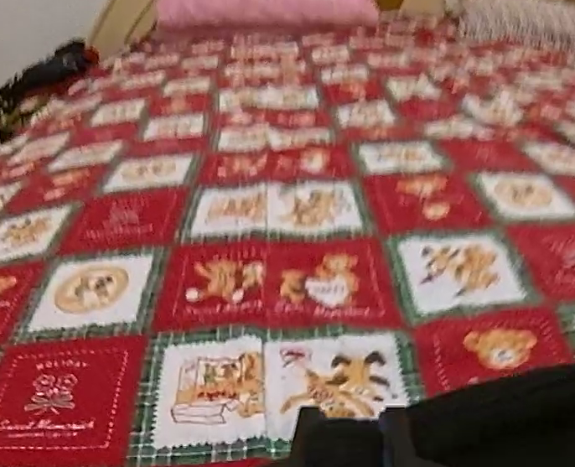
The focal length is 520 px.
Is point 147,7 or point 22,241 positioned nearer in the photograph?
point 22,241

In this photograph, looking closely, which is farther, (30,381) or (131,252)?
(131,252)

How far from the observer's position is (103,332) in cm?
29.6

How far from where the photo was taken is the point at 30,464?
21.2cm

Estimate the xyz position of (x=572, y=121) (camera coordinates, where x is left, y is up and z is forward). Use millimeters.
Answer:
(-385, 165, 622)

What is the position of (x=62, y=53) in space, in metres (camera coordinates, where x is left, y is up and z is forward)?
(0.747, 0.604, 1.514)

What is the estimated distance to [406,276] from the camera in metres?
0.323

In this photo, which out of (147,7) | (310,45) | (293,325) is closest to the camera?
(293,325)

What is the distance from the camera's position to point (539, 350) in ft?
0.843

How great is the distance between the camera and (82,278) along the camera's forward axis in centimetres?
34.7

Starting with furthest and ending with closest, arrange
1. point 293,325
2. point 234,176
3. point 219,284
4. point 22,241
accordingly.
point 234,176 → point 22,241 → point 219,284 → point 293,325

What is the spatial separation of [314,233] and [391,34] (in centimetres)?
96.6

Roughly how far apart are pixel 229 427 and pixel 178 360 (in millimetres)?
57

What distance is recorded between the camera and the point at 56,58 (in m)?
1.435

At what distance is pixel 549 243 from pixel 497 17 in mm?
1217

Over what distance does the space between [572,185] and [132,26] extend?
58.75 inches

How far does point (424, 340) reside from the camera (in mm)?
272

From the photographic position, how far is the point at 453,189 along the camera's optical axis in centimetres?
42.0

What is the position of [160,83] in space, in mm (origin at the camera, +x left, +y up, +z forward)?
(222, 261, 849)

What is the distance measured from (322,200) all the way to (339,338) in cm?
16.2

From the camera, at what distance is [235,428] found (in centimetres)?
23.0

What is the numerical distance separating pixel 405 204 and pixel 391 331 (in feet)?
0.483

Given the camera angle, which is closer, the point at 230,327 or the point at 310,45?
the point at 230,327
